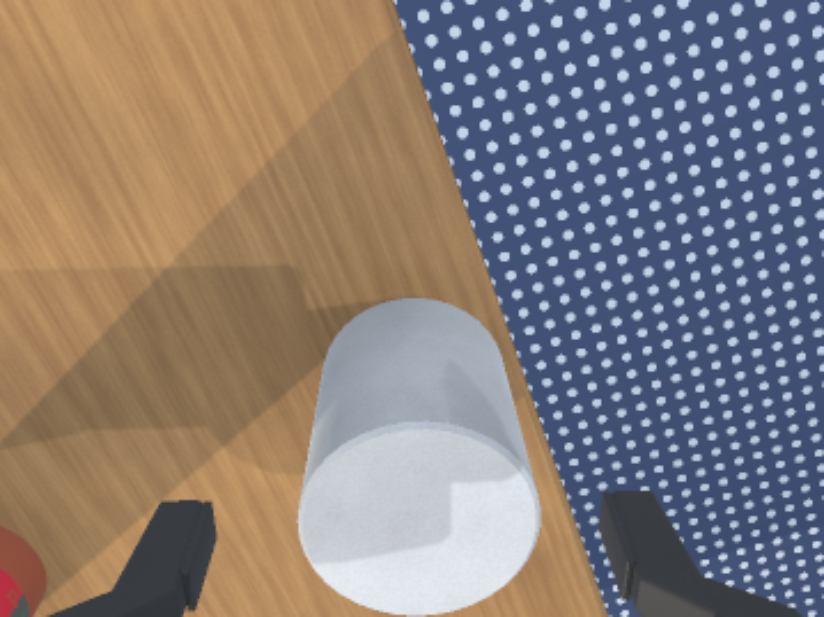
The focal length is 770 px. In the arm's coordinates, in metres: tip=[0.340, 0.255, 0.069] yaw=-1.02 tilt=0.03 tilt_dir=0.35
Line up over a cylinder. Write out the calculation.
Cylinder: at (416, 464)
Going straight down, the gripper lands at: (406, 430)
Offset right in the picture ≈ 0.002 m
Offset up in the picture ≈ -0.010 m
Picture right, in the arm's axes = (cos(yaw), sin(yaw)) = (cos(-1.02), sin(-1.02)) = (0.523, -0.852)
Picture up, in the arm's axes = (-sin(yaw), cos(yaw)) = (0.852, 0.523)
Move = offset right × picture right + offset up × picture up = 0.002 × (0.523, -0.852) + (-0.010) × (0.852, 0.523) = (-0.007, -0.007) m
Goal = tip + move = (0.340, 0.255) + (-0.007, -0.007) = (0.333, 0.248) m
Distance to move = √((-0.007)² + (-0.007)²) = 0.010 m
Already lined up (within 0.02 m)? 0.010 < 0.02, so yes
